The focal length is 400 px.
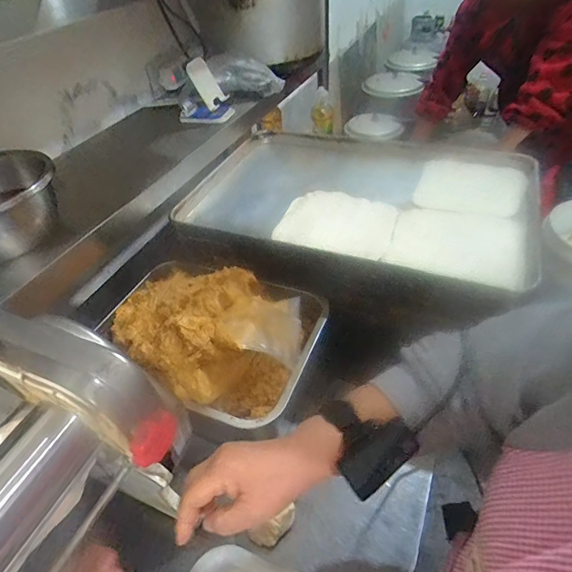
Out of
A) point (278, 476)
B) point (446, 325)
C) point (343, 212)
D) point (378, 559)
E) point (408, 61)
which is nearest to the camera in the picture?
point (278, 476)

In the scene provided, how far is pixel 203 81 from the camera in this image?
81.3 centimetres

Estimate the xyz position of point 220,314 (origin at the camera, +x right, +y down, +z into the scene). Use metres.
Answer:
(-0.099, 0.042, 0.598)

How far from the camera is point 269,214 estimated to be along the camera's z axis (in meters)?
0.788

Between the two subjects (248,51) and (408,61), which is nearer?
(248,51)

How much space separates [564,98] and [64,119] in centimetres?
130.5

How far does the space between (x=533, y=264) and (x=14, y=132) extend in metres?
0.961

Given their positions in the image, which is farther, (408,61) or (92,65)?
(408,61)

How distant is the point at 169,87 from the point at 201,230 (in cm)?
54.3

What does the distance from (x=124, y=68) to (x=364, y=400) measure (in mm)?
927

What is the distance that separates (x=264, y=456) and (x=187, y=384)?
214mm

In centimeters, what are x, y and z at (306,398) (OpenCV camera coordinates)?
(3.4, 18.5, 65.8)

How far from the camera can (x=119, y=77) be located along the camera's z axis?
91.5cm

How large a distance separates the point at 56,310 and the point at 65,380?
1.628 ft

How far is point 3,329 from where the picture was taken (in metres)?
0.363

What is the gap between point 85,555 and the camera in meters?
0.394

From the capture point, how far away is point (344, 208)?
2.429 ft

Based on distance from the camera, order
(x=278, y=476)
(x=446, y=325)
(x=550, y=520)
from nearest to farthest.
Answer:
(x=550, y=520), (x=278, y=476), (x=446, y=325)

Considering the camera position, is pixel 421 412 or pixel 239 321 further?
pixel 239 321

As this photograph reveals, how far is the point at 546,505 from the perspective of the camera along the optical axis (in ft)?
0.842

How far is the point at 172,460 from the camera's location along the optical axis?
448 mm

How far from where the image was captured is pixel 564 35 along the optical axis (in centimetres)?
102.7

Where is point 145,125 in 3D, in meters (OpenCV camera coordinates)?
(-0.276, -0.315, 0.783)
